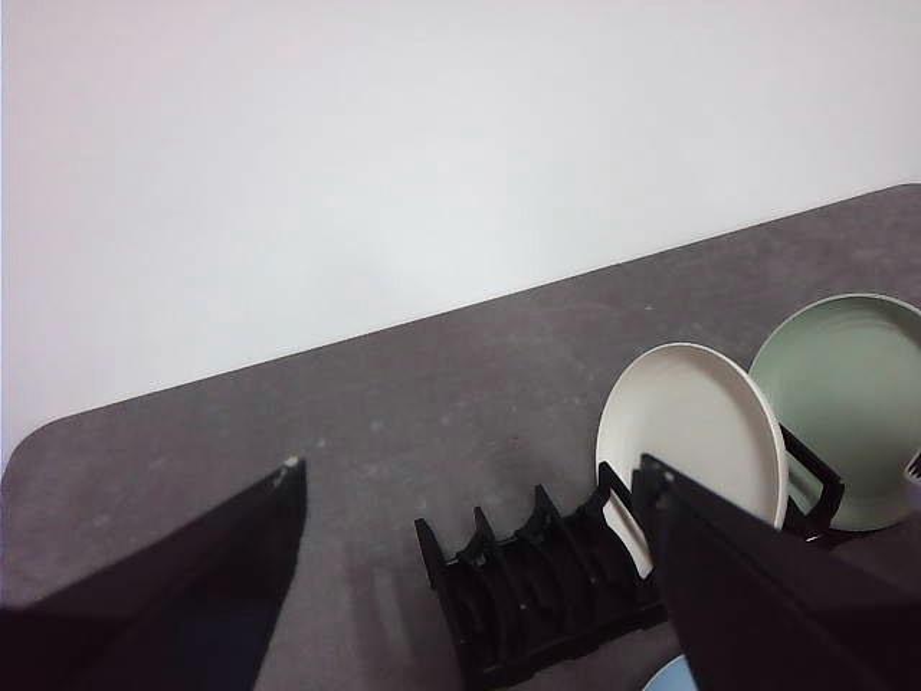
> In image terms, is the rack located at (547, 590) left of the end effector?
No
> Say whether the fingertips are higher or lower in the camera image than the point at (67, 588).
Higher
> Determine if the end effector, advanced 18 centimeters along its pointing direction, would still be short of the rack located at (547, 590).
Yes
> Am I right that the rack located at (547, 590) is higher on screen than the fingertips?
No
